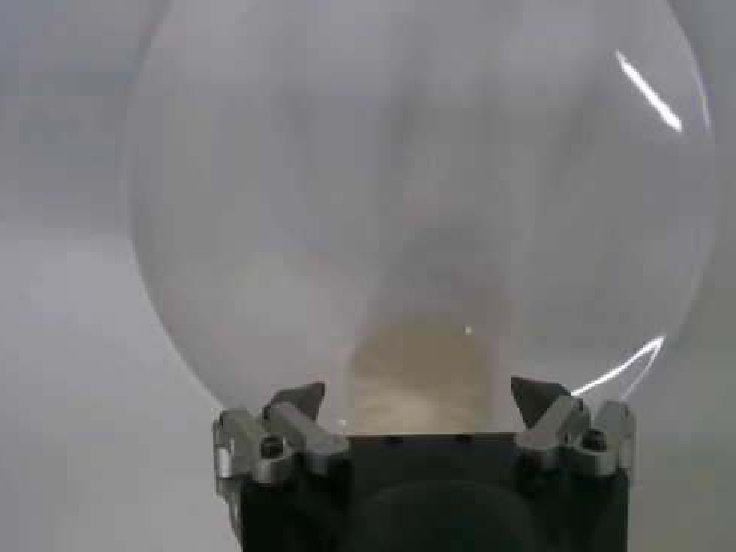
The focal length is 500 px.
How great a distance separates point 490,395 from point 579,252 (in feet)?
0.33

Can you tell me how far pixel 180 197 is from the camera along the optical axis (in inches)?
10.85

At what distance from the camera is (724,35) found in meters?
0.27

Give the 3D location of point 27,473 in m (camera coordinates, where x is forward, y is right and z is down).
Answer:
(0.297, -0.196, 0.114)

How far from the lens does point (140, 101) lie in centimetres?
25.6

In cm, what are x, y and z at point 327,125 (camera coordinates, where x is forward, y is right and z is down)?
(27.6, -2.2, -8.3)

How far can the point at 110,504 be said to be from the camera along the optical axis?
0.981 ft

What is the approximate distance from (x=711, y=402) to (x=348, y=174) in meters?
0.27

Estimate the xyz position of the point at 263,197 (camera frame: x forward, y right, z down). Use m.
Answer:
(0.279, -0.057, -0.043)

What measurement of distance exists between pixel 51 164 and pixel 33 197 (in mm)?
21

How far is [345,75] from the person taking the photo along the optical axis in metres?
0.27

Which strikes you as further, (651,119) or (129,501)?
(129,501)

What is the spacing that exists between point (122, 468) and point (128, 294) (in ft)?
0.34

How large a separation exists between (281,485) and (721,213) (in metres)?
0.29

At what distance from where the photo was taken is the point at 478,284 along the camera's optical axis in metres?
0.29

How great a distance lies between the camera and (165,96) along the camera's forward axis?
0.856 feet

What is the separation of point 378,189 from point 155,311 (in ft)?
0.46

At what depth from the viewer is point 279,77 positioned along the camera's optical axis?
10.70 inches

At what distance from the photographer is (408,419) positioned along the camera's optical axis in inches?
11.35
